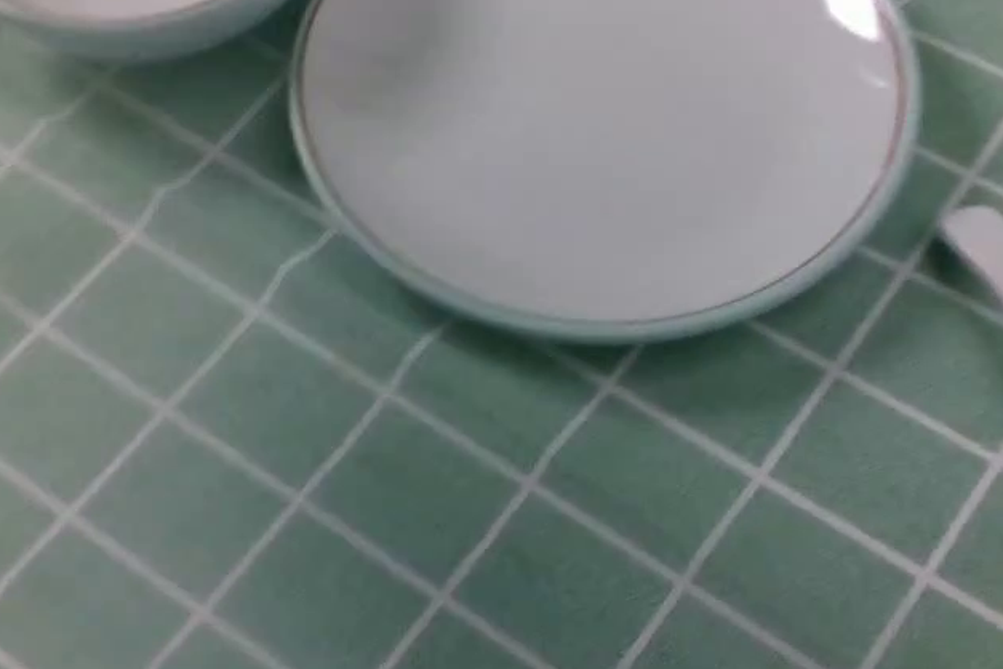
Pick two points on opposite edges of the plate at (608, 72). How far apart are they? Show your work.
Physical size ≈ 18.2 cm
Edge pixels: (293, 96), (917, 96)
Size in the image = 917 - 293 = 624 px
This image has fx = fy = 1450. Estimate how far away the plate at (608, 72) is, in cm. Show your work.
Depth = focal length * physical size / size in the image = 1450 * 18.2 / 624 = 42.3 cm
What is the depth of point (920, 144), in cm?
43.7
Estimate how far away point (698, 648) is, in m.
0.367
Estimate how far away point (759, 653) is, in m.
0.366
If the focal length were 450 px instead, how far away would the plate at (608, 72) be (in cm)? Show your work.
Depth = focal length * physical size / size in the image = 450 * 18.2 / 624 = 13.1 cm
